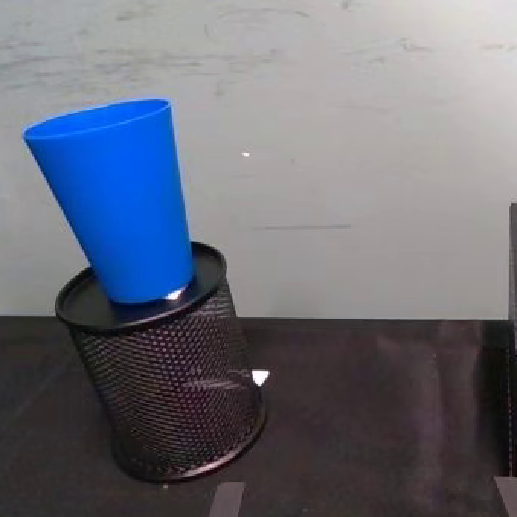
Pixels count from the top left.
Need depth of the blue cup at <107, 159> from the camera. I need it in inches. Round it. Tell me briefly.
The blue cup at <107, 159> is at a depth of 9 inches.
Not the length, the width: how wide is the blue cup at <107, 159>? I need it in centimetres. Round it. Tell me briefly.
Edge to edge, the blue cup at <107, 159> spans 5 centimetres.
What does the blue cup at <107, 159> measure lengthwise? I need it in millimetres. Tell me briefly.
Along its longest axis, the blue cup at <107, 159> measures 92 millimetres.
